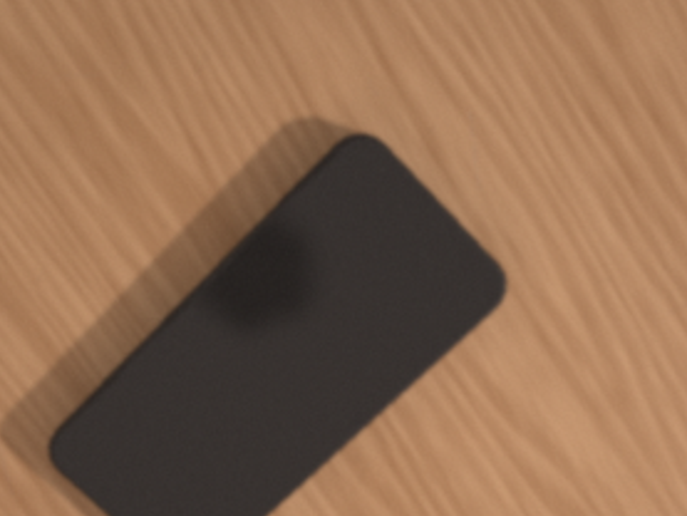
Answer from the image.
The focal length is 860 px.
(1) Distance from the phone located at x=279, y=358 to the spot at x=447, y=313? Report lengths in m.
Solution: About 0.052 m
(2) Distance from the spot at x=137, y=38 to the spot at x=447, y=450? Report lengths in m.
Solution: About 0.159 m
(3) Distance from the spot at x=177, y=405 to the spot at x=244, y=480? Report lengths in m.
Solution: About 0.033 m
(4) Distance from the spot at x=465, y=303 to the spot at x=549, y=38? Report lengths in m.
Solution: About 0.078 m
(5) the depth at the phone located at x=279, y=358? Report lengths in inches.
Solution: About 10.3 in
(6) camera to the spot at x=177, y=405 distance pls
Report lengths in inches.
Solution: About 10.2 in
